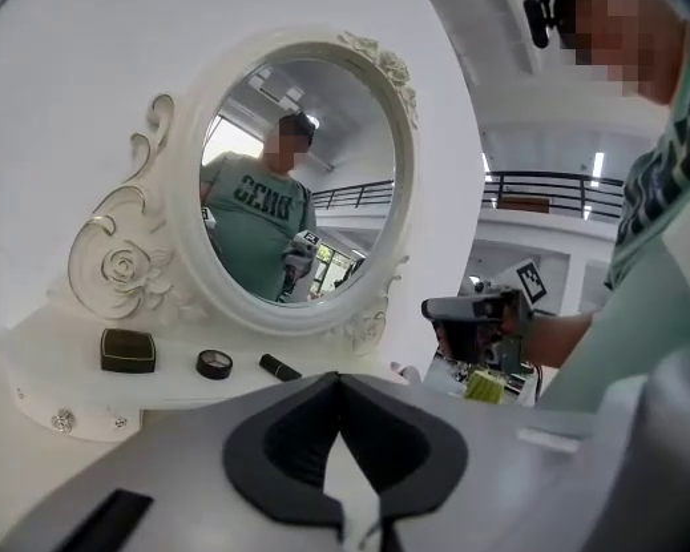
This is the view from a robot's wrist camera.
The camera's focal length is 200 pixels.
Relative to the camera, the surface at [388, 137] sits at a depth of 49.5 cm.
The depth of the surface at [182, 160] is 19.3 cm.
From the camera's viewpoint, the closer of the surface at [315, 303] and the surface at [193, 295] is the surface at [193, 295].
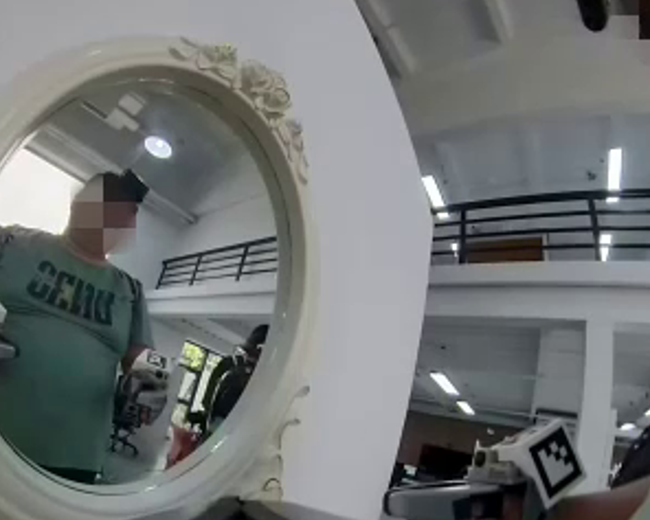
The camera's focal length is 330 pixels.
Relative to the camera, the surface at [27, 477] sits at a depth of 18.3 cm.
The depth of the surface at [189, 321] is 43.8 cm.
From the camera's viewpoint, the closer of the surface at [440, 301] and the surface at [460, 229] is the surface at [440, 301].
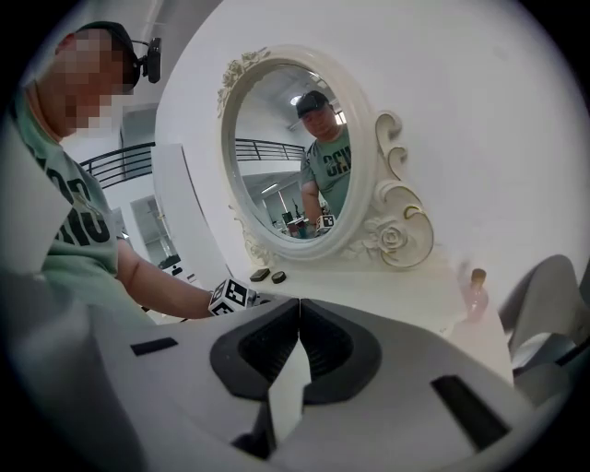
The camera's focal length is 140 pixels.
Relative to the camera, the surface at [269, 288] sits at a depth of 44.2 cm.
The depth of the surface at [385, 187] is 23.1 cm.
From the camera's viewpoint, the closer of the surface at [394, 194] and the surface at [194, 154] is the surface at [394, 194].
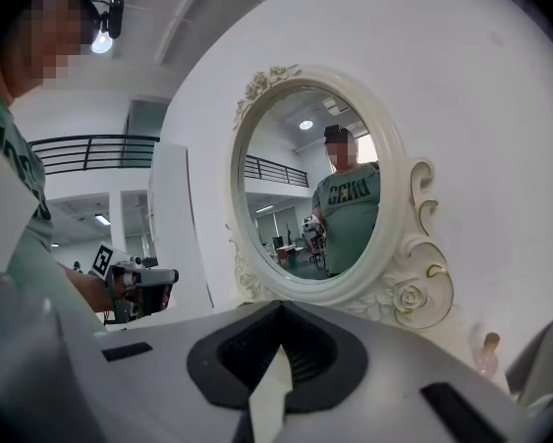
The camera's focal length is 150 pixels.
Relative to the camera, the surface at [360, 269] sits at a depth of 25.7 cm.
The depth of the surface at [199, 276] is 94.7 cm.
From the camera's viewpoint, the closer of the surface at [200, 303] and the surface at [408, 281] is the surface at [408, 281].
